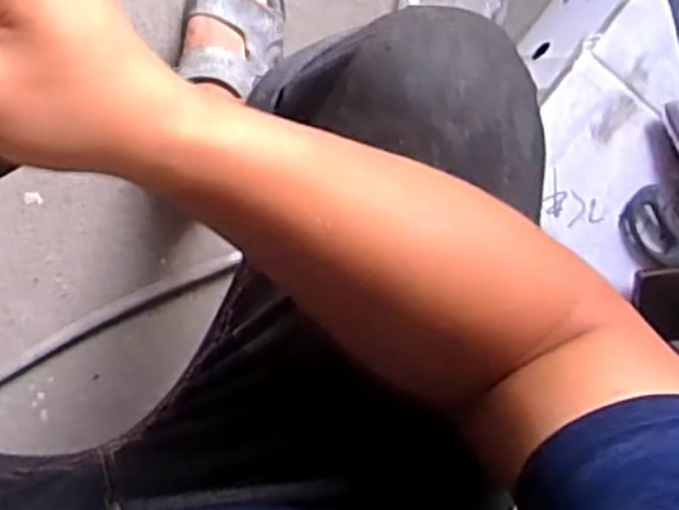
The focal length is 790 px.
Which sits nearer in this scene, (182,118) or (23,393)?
(182,118)

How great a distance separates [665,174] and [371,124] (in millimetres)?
489

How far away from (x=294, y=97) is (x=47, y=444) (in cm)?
57.3

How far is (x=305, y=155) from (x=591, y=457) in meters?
0.15

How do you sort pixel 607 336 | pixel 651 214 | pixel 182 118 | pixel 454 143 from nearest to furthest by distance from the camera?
pixel 182 118 → pixel 607 336 → pixel 454 143 → pixel 651 214

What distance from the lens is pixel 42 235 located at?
0.81m

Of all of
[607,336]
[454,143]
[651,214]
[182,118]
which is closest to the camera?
[182,118]

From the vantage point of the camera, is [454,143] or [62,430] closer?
[454,143]

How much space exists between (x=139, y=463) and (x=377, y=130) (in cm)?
24.2

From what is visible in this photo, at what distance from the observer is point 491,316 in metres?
0.32

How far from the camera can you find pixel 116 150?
0.26m

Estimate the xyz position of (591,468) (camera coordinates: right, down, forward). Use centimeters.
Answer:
(8.7, 7.4, 29.5)

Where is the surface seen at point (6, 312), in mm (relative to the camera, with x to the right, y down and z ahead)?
(-351, 60, 819)

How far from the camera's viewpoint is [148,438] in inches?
18.69

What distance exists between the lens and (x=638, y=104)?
77.9 cm

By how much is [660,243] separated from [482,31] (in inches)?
17.87

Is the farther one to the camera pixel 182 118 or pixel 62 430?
pixel 62 430

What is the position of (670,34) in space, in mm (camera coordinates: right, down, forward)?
(322, -216, 787)

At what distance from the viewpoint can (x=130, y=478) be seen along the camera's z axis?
47.2 cm

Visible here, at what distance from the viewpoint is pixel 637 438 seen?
29.5 cm

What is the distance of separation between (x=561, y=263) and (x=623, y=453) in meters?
0.08

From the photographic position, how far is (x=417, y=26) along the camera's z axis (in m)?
0.40

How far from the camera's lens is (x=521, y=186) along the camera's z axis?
0.42 metres
